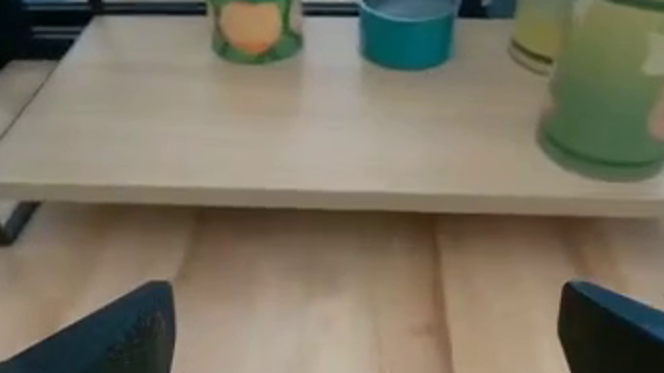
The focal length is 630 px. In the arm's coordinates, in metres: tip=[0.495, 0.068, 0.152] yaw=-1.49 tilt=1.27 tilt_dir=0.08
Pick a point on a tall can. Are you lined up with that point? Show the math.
Tall can: at (637, 53)
Spot straight below the gripper: below the picture
Error right in the picture ≈ 0.127 m
Error up in the picture ≈ 0.177 m
Picture right, in the arm's axes = (cos(yaw), sin(yaw)) = (cos(-1.49), sin(-1.49)) = (0.081, -0.997)
Picture up, in the arm's axes = (-sin(yaw), cos(yaw)) = (0.997, 0.081)
Move = error right × picture right + error up × picture up = 0.127 × (0.081, -0.997) + 0.177 × (0.997, 0.081) = (0.187, -0.112) m
Goal = tip + move = (0.495, 0.068) + (0.187, -0.112) = (0.682, -0.044) m
Length of the move = √(0.187² + (-0.112)²) = 0.218 m
Lined up (within 0.02 m)? 0.218 ≥ 0.02, so no
